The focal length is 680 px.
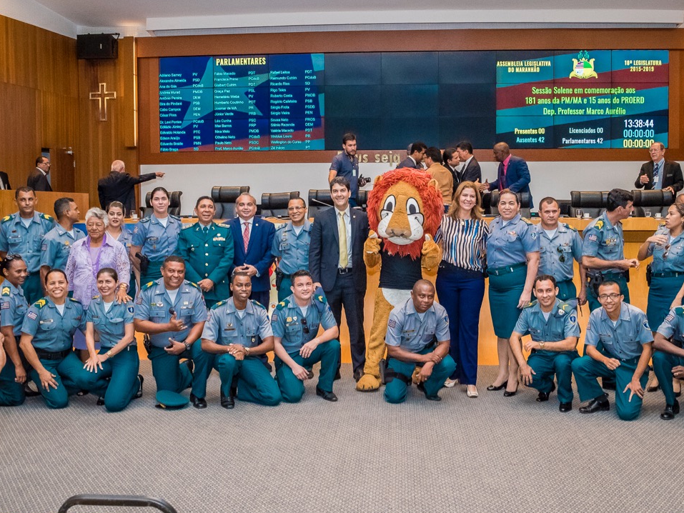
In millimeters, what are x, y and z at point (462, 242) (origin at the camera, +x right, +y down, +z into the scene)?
(866, -100, 4806)

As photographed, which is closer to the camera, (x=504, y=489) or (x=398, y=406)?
(x=504, y=489)

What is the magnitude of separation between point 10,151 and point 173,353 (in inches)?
252

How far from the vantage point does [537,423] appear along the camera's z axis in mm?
4087

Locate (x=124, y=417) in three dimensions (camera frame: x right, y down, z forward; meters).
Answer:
(-1.38, 1.02, 4.35)

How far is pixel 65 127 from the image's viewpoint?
422 inches

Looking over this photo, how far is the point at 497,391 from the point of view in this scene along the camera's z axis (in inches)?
194

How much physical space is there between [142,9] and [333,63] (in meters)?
2.88

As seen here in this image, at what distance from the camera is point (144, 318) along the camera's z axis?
15.7 feet

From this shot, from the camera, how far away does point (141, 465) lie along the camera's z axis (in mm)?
3406

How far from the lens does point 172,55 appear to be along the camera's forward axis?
34.2 feet

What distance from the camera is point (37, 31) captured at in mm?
10029

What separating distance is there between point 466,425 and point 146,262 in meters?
3.01

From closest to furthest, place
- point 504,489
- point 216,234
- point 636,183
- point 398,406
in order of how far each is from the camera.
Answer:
point 504,489, point 398,406, point 216,234, point 636,183

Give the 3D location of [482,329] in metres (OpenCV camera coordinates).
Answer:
(1.25, 0.65, 5.99)

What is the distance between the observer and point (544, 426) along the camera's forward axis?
4.01 metres

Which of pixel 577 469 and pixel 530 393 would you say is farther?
pixel 530 393

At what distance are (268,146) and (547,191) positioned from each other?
14.1 ft

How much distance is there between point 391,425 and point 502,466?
2.97 feet

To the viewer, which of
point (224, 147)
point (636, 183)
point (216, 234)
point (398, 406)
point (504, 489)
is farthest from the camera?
point (224, 147)

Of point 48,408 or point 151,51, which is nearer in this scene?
point 48,408

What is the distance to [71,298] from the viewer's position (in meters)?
5.03

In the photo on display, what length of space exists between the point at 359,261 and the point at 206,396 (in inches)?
58.5
